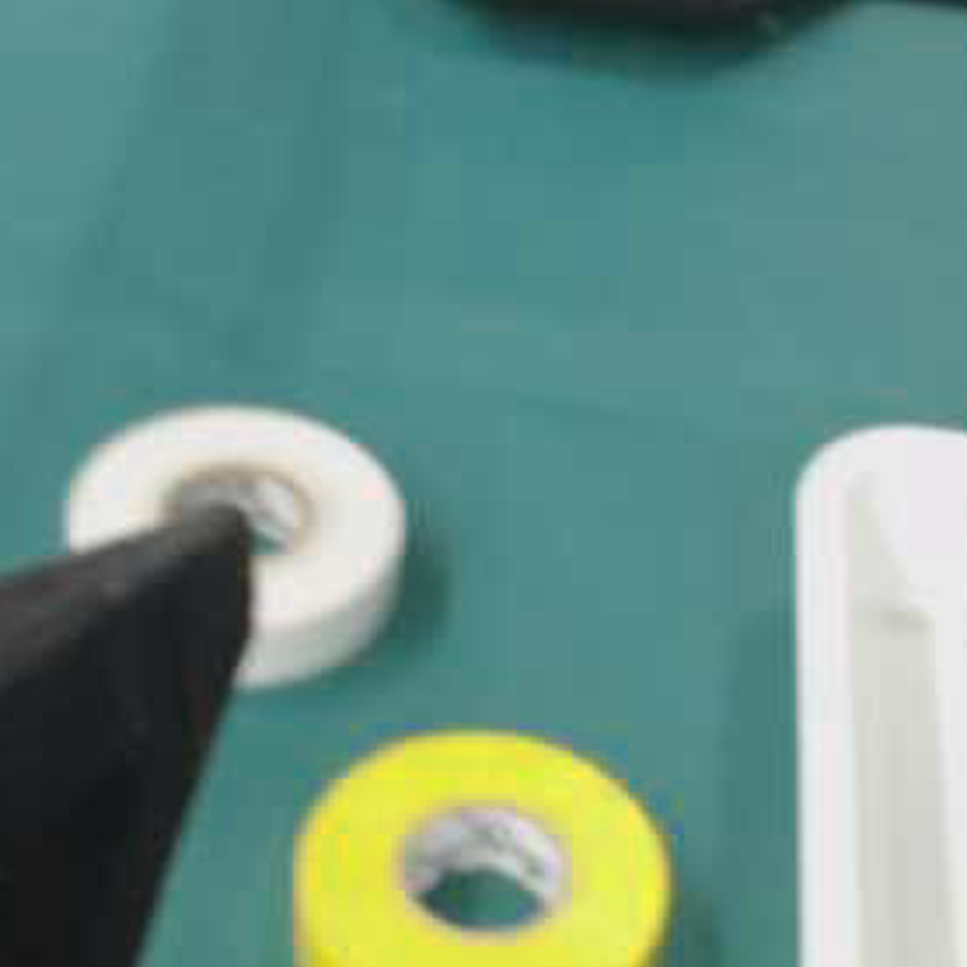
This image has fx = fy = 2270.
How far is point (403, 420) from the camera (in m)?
0.58
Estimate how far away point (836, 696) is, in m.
0.48
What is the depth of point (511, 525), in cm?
55.9
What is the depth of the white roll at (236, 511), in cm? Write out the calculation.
Real span ≈ 7.5 cm
Edges: (133, 426), (378, 628)
Apparent span = √((378 - 133)² + (628 - 426)²) = 318 px
Depth = focal length × real span / apparent span = 2270 × 7.5 / 318 = 53.5 cm
